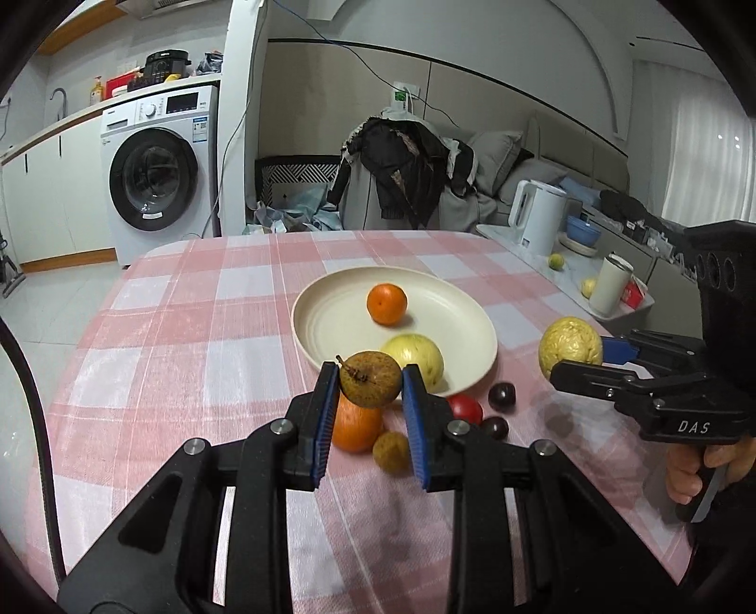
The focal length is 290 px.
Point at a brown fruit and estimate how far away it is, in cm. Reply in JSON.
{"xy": [368, 376], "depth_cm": 11.3}
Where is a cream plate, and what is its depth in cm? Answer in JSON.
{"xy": [331, 322], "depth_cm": 29.4}
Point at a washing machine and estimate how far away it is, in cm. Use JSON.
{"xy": [158, 141], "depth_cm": 88.1}
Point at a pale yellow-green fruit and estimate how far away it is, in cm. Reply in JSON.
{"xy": [571, 337], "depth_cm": 14.5}
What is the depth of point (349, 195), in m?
1.44
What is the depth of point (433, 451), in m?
0.07
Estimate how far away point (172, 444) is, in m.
0.16
